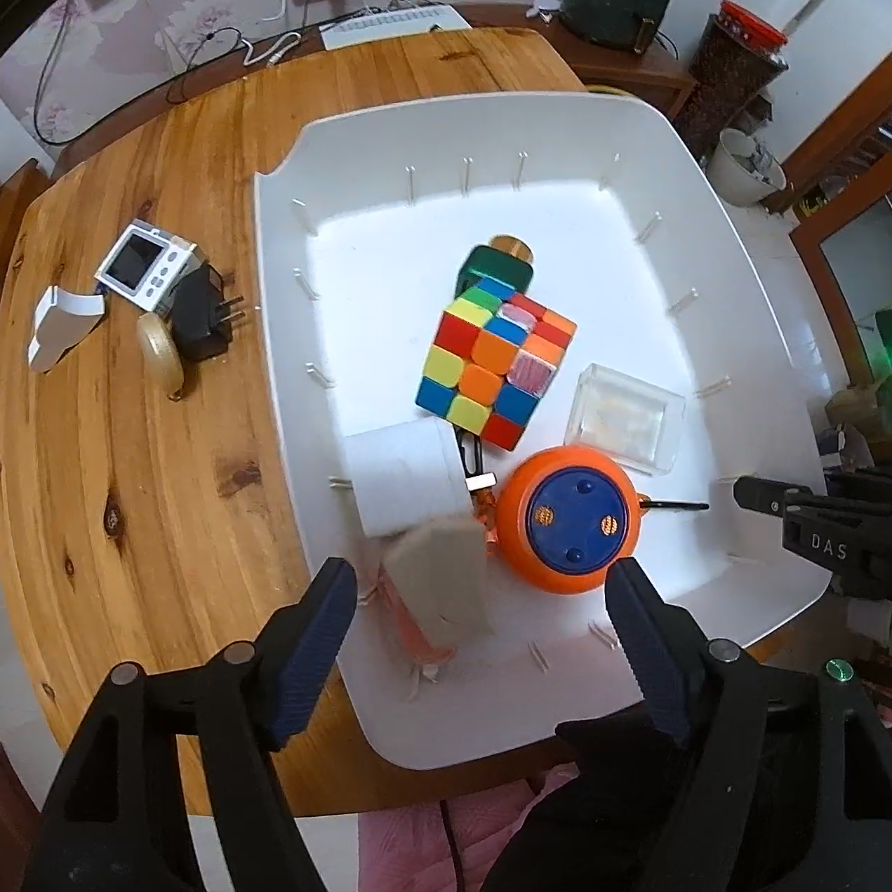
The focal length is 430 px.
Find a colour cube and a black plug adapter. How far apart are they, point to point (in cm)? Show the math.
Colour cube: at (493, 363), depth ~ 18.2 cm
Black plug adapter: at (205, 317), depth ~ 21.3 cm
Gap across the image ~ 17.5 cm
Depth gap = 21.3 - 18.2 = 3.1 cm
Distance = sqrt(gap across the image**2 + depth gap**2) = sqrt(17.5**2 + 3.1**2) = 17.8 cm
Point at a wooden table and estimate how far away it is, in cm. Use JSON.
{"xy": [147, 475], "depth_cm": 22.1}
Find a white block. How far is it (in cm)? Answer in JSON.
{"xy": [401, 475], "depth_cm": 21.0}
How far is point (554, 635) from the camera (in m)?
0.233
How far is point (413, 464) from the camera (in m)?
0.211
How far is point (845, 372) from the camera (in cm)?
108.6
